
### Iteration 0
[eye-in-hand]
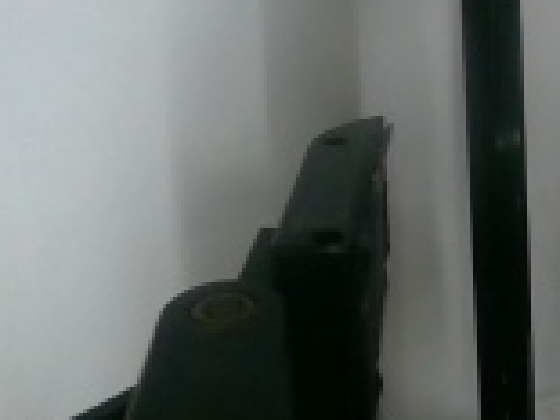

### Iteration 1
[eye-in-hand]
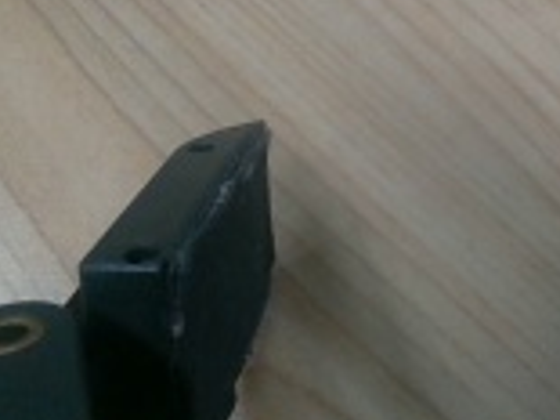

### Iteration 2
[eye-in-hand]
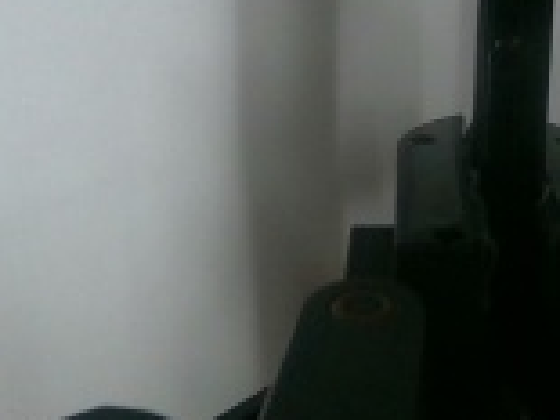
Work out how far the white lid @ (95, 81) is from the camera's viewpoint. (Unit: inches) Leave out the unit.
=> 10.2
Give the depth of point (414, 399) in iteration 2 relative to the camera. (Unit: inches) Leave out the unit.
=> 2.5
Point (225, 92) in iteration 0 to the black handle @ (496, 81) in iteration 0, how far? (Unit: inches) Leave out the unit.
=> 2.2
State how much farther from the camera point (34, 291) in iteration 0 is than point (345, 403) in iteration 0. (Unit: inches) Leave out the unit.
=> 1.9
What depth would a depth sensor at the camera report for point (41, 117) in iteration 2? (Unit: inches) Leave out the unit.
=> 10.2
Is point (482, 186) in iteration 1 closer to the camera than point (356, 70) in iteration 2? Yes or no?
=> yes
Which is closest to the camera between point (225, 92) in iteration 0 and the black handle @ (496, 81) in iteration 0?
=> black handle @ (496, 81) in iteration 0
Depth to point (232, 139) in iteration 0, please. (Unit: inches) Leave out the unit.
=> 5.0
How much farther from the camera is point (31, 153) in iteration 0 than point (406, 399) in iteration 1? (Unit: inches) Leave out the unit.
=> 0.9
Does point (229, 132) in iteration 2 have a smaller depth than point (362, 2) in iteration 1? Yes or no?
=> no
